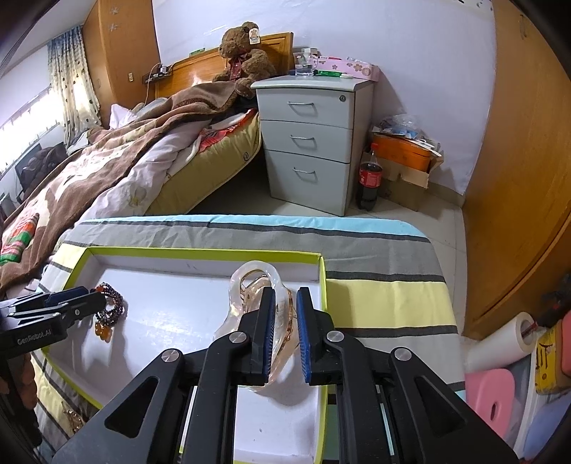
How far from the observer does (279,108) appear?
737 millimetres

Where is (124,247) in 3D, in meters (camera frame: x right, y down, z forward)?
(-0.166, 0.009, 0.185)

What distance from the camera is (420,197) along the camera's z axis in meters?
0.89

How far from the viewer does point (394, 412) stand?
0.05 m

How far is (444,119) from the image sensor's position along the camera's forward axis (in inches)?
29.80

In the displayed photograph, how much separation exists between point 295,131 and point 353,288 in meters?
0.76

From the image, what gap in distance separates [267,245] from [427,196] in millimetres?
1200

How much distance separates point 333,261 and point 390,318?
0.07 m

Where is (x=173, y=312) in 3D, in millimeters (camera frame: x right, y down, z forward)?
(-97, 64, 169)

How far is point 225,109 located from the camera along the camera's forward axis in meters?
0.81

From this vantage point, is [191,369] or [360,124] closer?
[191,369]

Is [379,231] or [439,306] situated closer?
[439,306]

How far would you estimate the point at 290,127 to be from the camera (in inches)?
30.64

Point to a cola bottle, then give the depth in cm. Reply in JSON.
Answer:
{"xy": [369, 180], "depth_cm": 86.4}

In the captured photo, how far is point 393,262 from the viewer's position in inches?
7.51

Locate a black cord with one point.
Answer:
(109, 311)

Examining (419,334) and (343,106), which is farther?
(343,106)

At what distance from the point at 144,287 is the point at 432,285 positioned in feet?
0.92

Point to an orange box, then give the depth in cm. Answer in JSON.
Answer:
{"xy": [403, 154], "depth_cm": 82.2}

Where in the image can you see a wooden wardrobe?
[518, 178]

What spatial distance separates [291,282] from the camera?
0.18 meters
